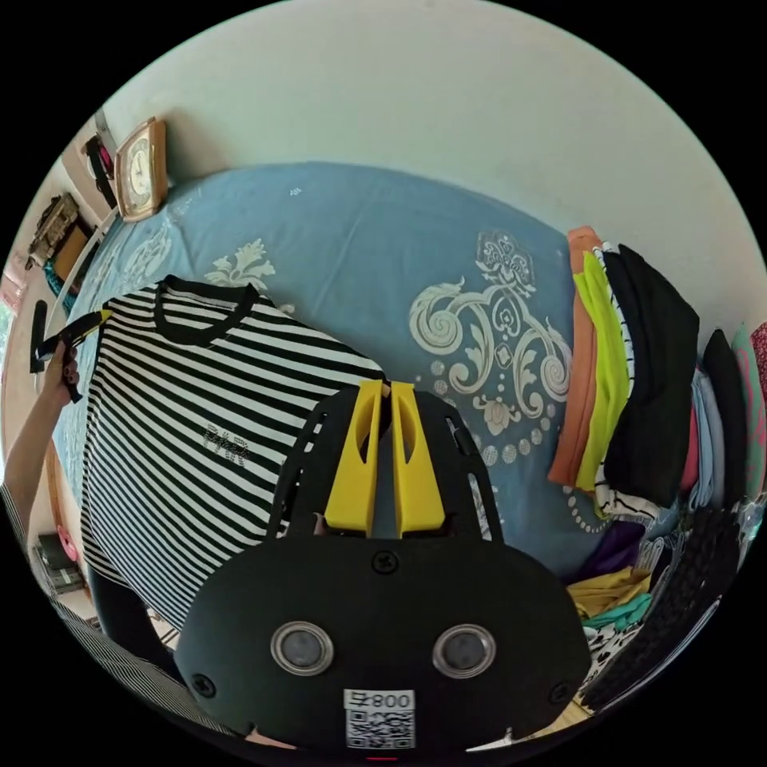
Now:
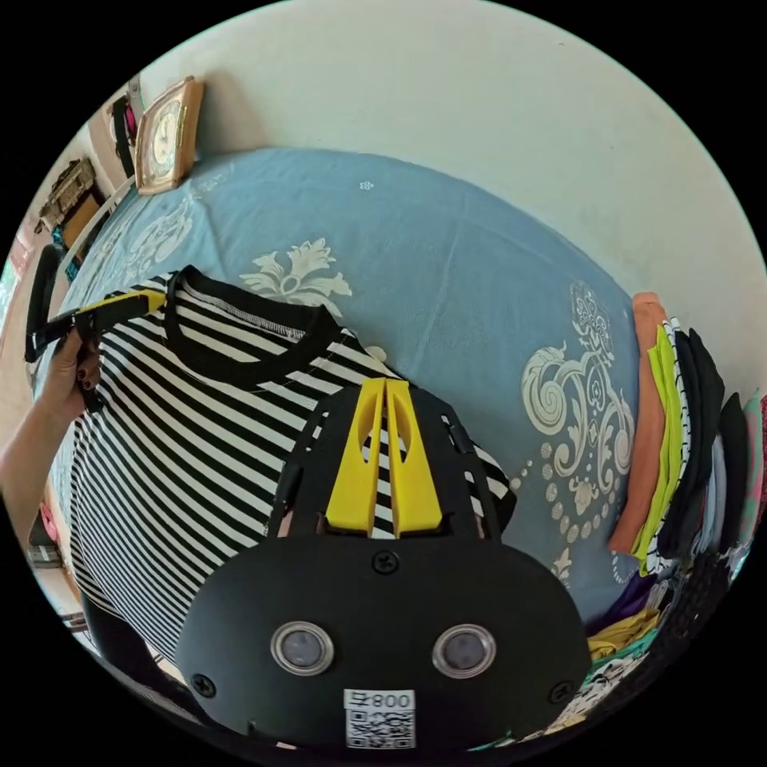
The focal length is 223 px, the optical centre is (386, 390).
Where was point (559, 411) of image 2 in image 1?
[453, 334]
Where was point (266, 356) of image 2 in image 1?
[216, 322]
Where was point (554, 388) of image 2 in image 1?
[447, 316]
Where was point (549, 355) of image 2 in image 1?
[441, 290]
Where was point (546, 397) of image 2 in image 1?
[435, 324]
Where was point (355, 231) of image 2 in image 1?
[282, 228]
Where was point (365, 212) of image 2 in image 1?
[291, 212]
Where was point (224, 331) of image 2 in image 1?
[194, 312]
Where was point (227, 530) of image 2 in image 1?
[191, 447]
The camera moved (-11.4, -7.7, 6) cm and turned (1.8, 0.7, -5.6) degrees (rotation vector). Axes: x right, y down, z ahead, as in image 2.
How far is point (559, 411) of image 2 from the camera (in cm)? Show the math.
Same point in image 1: (453, 334)
Lens distortion: too large to triangulate
Depth by eye ≈ 21.4 cm
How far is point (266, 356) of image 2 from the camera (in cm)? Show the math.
Same point in image 1: (216, 322)
Lens distortion: too large to triangulate
Depth by eye ≈ 20.0 cm
